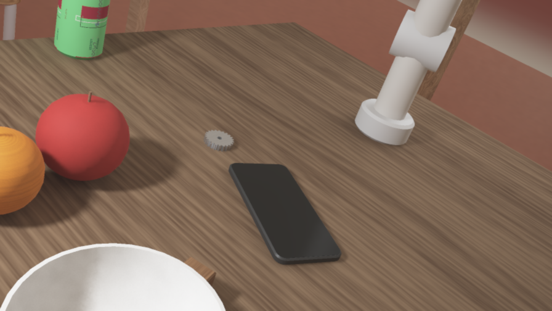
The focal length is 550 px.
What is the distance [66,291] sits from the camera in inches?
15.08

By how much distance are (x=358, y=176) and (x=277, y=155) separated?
10.8 cm

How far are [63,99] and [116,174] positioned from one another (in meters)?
0.092

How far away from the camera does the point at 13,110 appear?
0.588m

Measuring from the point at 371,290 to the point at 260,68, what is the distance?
47.9cm

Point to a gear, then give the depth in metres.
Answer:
[219,140], 0.649 metres

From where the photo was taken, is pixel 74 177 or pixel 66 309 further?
pixel 74 177

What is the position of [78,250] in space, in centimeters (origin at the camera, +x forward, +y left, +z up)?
(38.4, 13.8, -6.7)

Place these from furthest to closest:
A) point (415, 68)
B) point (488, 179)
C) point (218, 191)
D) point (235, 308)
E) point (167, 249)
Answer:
1. point (488, 179)
2. point (415, 68)
3. point (218, 191)
4. point (167, 249)
5. point (235, 308)

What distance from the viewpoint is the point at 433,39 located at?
72.4 centimetres

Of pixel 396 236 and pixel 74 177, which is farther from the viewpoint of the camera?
pixel 396 236

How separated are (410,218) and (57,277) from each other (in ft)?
1.351

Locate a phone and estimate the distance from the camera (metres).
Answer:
[283, 215], 0.563 metres

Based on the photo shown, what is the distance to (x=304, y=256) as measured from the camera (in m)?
0.518

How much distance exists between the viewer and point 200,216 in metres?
0.535

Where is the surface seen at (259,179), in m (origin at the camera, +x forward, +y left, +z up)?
(0.605, 0.018, -0.027)

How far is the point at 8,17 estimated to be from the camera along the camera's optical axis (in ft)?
4.687

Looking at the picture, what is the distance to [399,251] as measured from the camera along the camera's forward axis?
586 millimetres

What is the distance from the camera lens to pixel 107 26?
2.586 m
